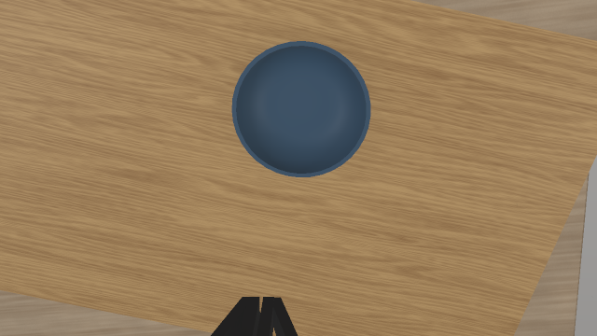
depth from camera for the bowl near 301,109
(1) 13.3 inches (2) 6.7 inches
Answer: 1
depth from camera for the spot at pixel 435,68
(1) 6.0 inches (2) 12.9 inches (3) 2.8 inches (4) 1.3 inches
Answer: 2
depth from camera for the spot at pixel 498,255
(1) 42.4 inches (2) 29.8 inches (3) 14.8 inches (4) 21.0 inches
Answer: 3
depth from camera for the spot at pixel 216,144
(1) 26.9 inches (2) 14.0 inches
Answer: 2
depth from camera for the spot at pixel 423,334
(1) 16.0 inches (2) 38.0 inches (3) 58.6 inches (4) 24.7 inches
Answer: 1
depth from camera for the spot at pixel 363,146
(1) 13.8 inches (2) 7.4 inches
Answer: 1
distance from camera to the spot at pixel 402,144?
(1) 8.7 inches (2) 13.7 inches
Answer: 2
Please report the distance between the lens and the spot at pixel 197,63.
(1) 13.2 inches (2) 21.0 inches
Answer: 1
